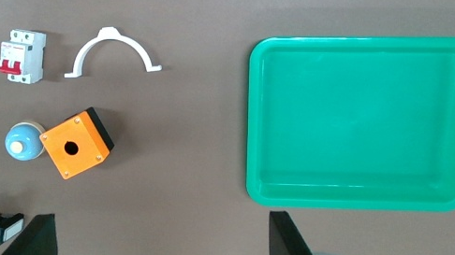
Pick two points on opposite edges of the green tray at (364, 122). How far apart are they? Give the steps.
Physical size: about 26.6 cm
Opposite edges: (363, 209), (367, 38)
Size in the image = sqrt((367 - 363)^2 + (209 - 38)^2) = 171 px
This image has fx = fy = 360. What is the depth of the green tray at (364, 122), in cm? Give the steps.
Depth = focal length * physical size / size in the image = 360 * 26.6 / 171 = 56.0 cm
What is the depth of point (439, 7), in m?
0.522
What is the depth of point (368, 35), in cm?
53.8
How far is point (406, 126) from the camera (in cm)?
55.6
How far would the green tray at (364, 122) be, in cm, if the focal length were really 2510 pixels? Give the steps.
Depth = focal length * physical size / size in the image = 2510 * 26.6 / 171 = 390.4 cm
